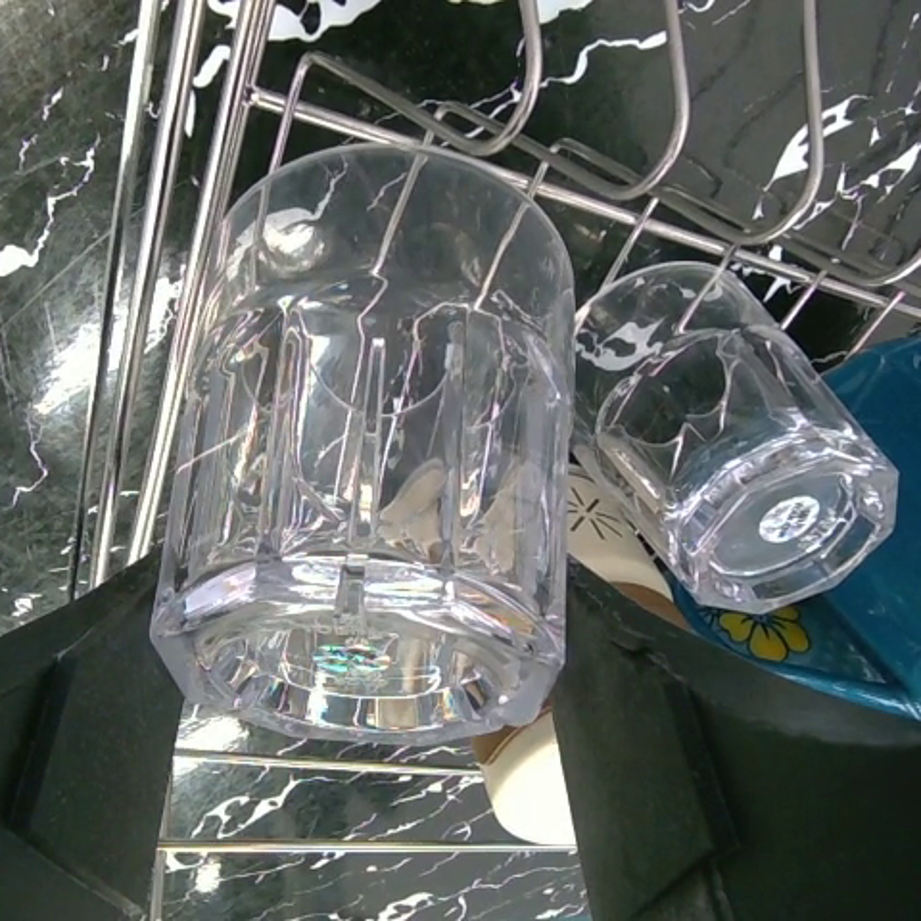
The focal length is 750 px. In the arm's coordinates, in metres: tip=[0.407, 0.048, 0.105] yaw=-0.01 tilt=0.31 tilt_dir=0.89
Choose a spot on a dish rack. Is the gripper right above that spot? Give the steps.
Dish rack: pixel (574, 177)
Going straight down, the gripper lands at: (369, 564)
Gap right in the image ~ 0.070 m
Gap up in the image ~ 0.051 m
Image right, in the arm's axes = (cos(yaw), sin(yaw)) = (cos(-0.01), sin(-0.01)) = (1.000, -0.010)
Image up, in the arm's axes = (-sin(yaw), cos(yaw)) = (0.010, 1.000)
Move = gap right * image right + gap up * image up = 0.070 * (1.000, -0.010) + 0.051 * (0.010, 1.000) = (0.071, 0.050) m
Target = tip + move = (0.407, 0.048) + (0.071, 0.050) = (0.478, 0.098) m
Length of the move = sqrt(0.071**2 + 0.050**2) = 0.087 m
Lined up (within 0.02 m)? 0.087 >= 0.02, so no
